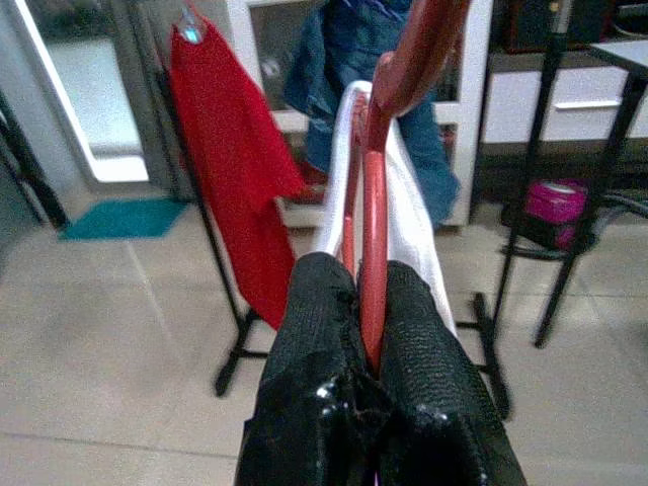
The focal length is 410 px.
Q1. Is point (248, 340) farther from the camera than point (388, 60)?
A1. Yes

Q2. Quick check: how far is point (388, 60) from point (157, 410) in metres? Tell me briefly.
A2. The distance of point (388, 60) from point (157, 410) is about 1.040 m.

Q3. Estimate the camera's range to point (625, 122). Give it in metres. Tell me briefly.
A3. Seen from the camera, point (625, 122) lies at a depth of 0.666 m.

Q4. Find the distance between point (237, 84) and the camera. Give it in metres. Tell me briefly.
A4. Along the camera's viewing axis, point (237, 84) is 0.580 m out.

Q5. For this image, determine the depth of point (122, 449). Give it in metres. Tell me briefly.
A5. The range from the camera to point (122, 449) is 0.872 m.

